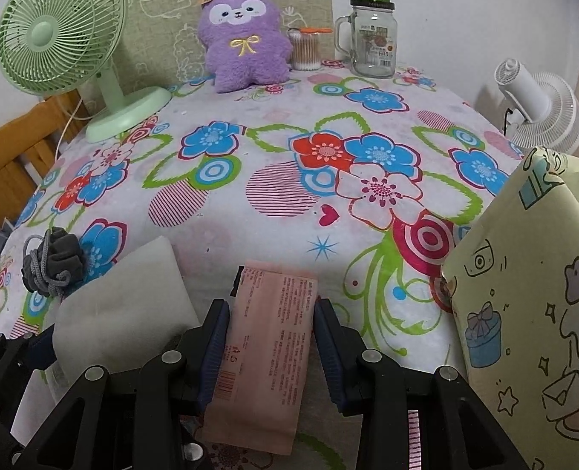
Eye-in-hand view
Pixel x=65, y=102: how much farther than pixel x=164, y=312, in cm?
22.9 centimetres.
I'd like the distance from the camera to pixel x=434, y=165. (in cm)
20.9 centimetres.
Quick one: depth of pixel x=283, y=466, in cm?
8.6 centimetres.
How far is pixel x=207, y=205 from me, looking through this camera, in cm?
19.4 centimetres.
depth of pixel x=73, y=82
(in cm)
22.1 centimetres.
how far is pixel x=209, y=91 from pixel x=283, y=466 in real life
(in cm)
46.9 centimetres.
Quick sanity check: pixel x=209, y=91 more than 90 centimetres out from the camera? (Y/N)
N.
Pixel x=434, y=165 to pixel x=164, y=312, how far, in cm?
23.9 centimetres.
